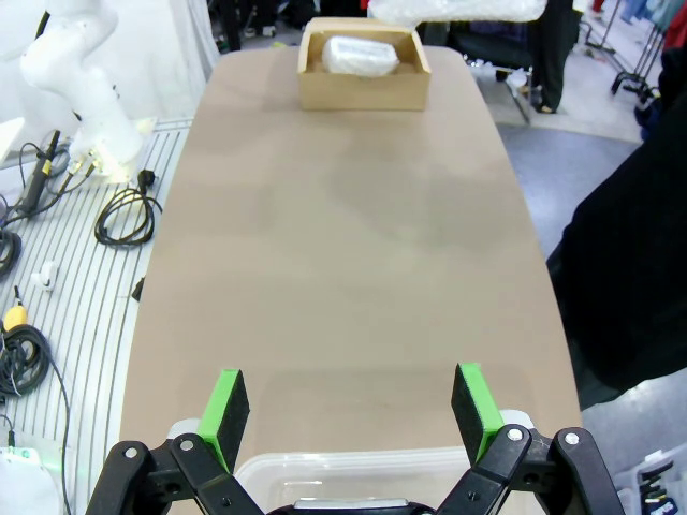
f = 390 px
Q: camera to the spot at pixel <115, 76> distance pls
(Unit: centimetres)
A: 160.0
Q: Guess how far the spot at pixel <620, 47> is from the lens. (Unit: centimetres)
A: 296.5
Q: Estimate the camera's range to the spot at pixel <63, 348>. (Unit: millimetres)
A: 604
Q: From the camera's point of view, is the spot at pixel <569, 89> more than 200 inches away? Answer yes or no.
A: no
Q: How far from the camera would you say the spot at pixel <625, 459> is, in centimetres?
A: 116.7
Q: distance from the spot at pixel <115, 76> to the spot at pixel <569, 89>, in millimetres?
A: 3001
